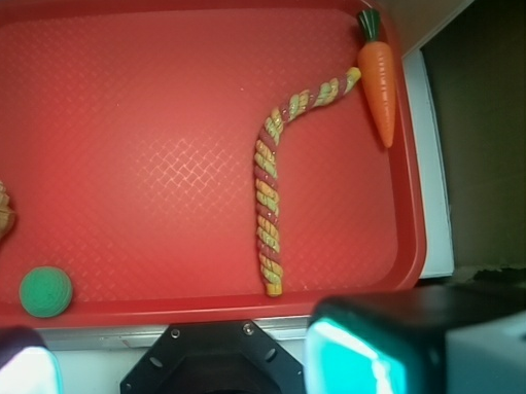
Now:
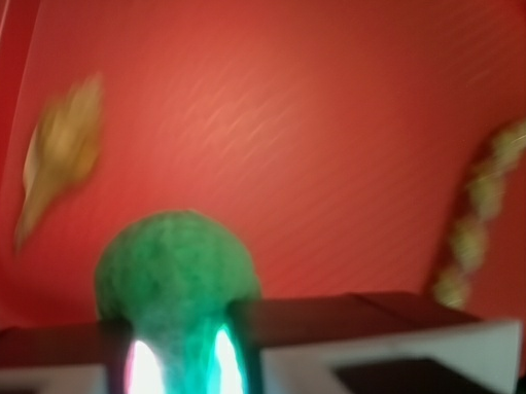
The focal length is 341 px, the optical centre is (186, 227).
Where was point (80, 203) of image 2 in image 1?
[15, 243]
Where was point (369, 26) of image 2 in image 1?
[149, 95]
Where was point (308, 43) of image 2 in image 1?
[115, 119]
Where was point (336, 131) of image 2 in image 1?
[148, 160]
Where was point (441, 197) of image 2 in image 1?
[236, 174]
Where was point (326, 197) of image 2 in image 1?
[155, 198]
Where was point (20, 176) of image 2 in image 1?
out of view
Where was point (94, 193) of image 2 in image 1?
[21, 236]
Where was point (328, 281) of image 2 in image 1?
[175, 249]
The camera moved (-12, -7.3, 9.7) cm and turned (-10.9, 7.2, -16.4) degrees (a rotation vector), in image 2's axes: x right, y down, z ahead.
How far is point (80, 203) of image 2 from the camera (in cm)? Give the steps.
Match in image 1: (15, 243)
Lens distortion: small
Corrected for the turn = (15, 243) rotated by (10.9, -7.2, 16.4) degrees = (-35, 116)
Shift in x = -35 - 80 = -115 px
Pixels from centre = -35 - 186 = -221 px
Depth = (focal length · move right - pixels from centre · move ahead) / shift = (341 · (-12) - (-221) · 9.7) / (-115) = (-4092 - (-2143.7)) / (-115) = -1948.3 / (-115) = 16.9 cm
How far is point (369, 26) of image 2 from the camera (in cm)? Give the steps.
Match in image 1: (149, 95)
Lens distortion: too large to triangulate
Depth ≈ 16.6 cm
